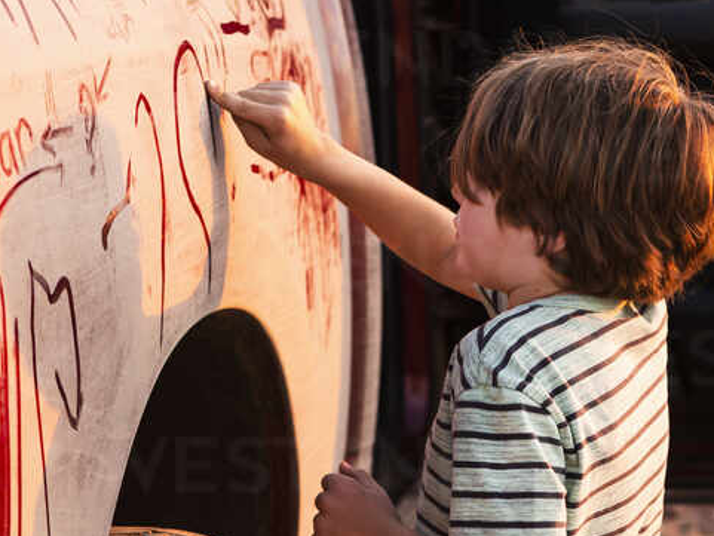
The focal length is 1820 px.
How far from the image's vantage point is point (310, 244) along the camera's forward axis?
2.09 meters

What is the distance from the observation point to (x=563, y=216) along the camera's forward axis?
1.57 meters

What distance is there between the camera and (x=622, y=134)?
1556mm

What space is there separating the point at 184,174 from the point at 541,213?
1.11 feet

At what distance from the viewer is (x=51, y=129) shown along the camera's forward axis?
4.66ft

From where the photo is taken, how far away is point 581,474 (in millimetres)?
1547

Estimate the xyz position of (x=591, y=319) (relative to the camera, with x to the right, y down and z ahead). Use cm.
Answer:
(21, 5, 159)

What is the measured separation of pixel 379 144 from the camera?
8.91 ft

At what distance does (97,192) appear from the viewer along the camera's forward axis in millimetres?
1492

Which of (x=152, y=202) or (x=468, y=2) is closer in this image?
(x=152, y=202)

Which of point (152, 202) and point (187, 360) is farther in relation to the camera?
point (187, 360)

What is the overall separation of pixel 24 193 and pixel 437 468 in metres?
0.52

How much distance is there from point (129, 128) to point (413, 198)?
0.45m

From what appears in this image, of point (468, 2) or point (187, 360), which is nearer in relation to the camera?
point (187, 360)

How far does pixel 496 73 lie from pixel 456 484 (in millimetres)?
378

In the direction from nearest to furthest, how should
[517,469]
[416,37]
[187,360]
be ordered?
[517,469]
[187,360]
[416,37]

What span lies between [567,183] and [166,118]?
37 cm

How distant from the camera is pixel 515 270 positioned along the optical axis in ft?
5.33

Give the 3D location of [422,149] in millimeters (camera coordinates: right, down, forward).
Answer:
(101, -182, 2800)

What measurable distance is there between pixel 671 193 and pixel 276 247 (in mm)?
537

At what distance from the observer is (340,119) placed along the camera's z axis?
2258 mm

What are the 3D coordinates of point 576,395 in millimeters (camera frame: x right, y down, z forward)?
(187, 109, 1541)

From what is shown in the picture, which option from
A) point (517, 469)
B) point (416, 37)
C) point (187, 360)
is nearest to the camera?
point (517, 469)
